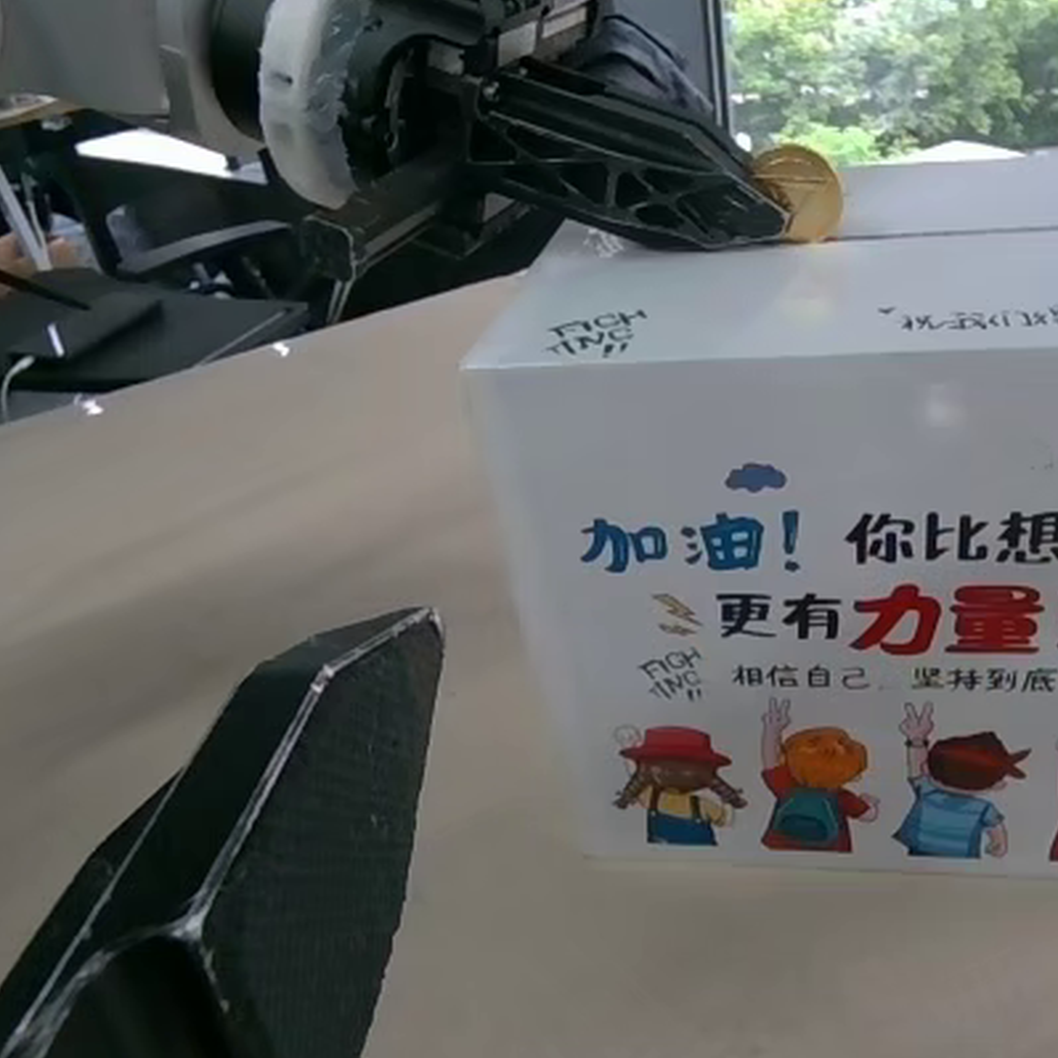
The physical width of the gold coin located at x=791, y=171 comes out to 14mm.
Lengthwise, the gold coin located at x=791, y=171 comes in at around 22mm.
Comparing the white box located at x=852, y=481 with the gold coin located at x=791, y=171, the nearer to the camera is the white box.
